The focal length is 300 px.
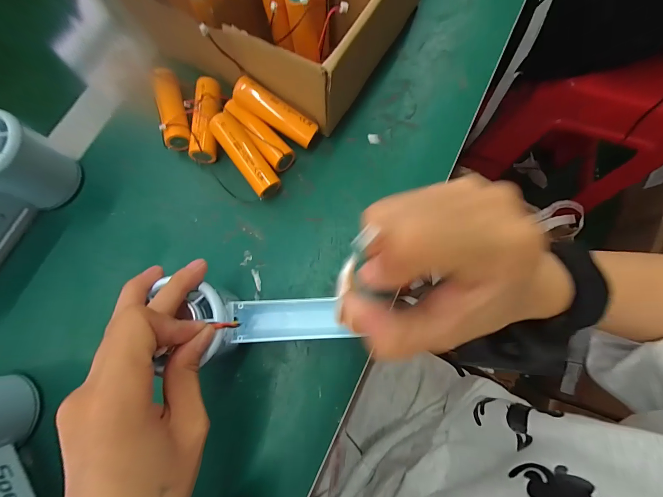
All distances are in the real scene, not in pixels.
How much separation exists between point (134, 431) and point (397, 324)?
0.370ft

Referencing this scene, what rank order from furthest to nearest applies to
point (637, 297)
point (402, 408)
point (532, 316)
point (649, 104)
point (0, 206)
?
point (649, 104) > point (402, 408) > point (0, 206) > point (637, 297) > point (532, 316)

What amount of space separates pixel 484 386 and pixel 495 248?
0.343 meters

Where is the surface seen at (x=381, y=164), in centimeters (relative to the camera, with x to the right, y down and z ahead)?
(4.3, -7.4, 26.1)

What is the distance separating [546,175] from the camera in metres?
1.014

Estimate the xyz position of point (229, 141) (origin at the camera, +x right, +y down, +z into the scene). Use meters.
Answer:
(-0.083, -0.086, 0.241)

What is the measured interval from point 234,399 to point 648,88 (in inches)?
29.10

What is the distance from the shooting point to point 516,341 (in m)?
0.178

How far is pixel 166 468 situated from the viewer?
0.420ft

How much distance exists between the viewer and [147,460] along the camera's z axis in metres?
0.122

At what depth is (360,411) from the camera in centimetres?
38.9

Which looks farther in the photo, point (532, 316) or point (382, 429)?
point (382, 429)

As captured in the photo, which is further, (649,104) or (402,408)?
(649,104)

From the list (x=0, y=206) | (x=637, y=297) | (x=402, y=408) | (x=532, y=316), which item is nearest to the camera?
(x=532, y=316)

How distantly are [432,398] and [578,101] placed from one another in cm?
56.8

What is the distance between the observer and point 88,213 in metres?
0.252

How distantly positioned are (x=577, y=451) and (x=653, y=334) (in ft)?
0.286

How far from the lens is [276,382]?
0.729 feet

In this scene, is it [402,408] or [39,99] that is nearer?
[402,408]

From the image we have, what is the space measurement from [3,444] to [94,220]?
16.2 cm

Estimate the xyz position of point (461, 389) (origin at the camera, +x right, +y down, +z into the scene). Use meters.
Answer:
(0.163, 0.177, 0.374)

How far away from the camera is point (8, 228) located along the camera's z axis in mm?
234

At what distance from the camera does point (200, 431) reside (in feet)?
0.477
